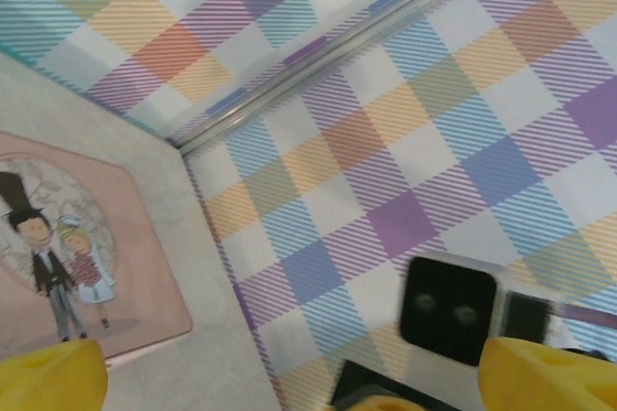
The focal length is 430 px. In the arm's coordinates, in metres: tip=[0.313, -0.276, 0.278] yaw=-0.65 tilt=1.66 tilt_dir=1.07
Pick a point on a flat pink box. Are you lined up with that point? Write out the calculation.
Flat pink box: at (46, 265)
Spot straight below the gripper: below the image
Offset right in the image ≈ -0.033 m
Offset up in the image ≈ 0.176 m
Image right, in the arm's axes = (cos(yaw), sin(yaw)) = (cos(-0.65), sin(-0.65)) = (0.796, -0.605)
Image up, in the arm's axes = (-sin(yaw), cos(yaw)) = (0.605, 0.796)
Move = offset right · image right + offset up · image up = -0.033 · (0.796, -0.605) + 0.176 · (0.605, 0.796) = (0.080, 0.160) m
New position = tip + move = (0.313, -0.276) + (0.080, 0.160) = (0.393, -0.116) m
Length of the move = √(0.080² + 0.160²) = 0.179 m
Lined up (within 0.02 m)? 0.179 ≥ 0.02, so no
